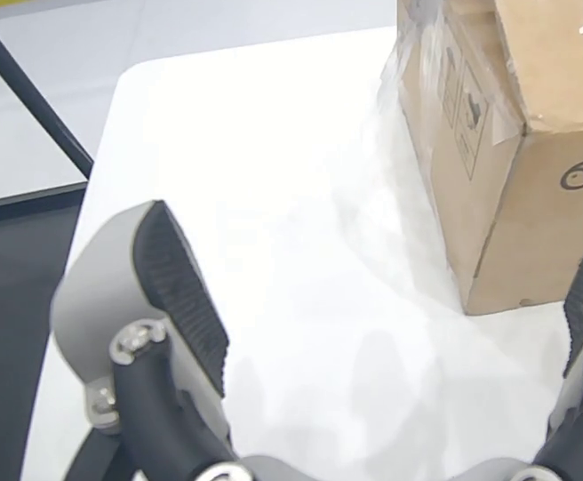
point (315, 149) depth (from camera): 0.372m
sensor-to-point (433, 55) distance: 0.233m
farther item, point (339, 127) vs point (141, 337): Point (339, 127)
point (63, 43) or point (358, 377) nearer camera: Point (358, 377)
point (197, 28) z distance from camera: 1.669m
